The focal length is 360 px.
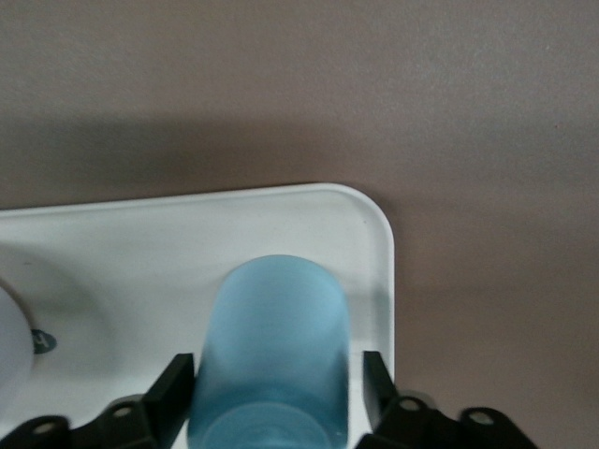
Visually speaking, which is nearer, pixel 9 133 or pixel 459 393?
pixel 9 133

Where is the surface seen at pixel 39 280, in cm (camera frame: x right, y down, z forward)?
(-14.1, 2.8, 19.3)

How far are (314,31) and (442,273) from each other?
0.140 m

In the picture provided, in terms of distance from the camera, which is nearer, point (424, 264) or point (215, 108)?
point (215, 108)

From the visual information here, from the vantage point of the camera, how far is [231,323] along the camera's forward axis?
152 mm

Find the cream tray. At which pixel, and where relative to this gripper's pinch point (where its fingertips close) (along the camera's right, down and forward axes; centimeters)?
[112, 253], offset (-9.0, -4.9, 2.7)

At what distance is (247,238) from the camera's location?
7.48 inches

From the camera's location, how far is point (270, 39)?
16.3cm

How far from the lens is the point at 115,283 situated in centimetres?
19.6

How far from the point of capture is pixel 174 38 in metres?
0.162

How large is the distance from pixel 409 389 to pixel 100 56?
24.4 cm

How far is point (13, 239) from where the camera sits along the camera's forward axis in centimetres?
18.7

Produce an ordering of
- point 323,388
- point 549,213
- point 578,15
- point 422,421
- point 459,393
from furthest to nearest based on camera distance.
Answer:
point 459,393 > point 549,213 > point 578,15 > point 323,388 > point 422,421

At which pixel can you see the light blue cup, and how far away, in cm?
[271, 346], 13.3 cm

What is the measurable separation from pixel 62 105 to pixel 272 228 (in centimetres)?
11.6

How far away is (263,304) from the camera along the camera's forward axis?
0.159 m

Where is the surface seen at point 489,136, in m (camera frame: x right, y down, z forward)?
(0.092, -0.046, 0.178)

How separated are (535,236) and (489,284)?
0.036m

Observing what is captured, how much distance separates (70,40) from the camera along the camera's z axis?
0.162m
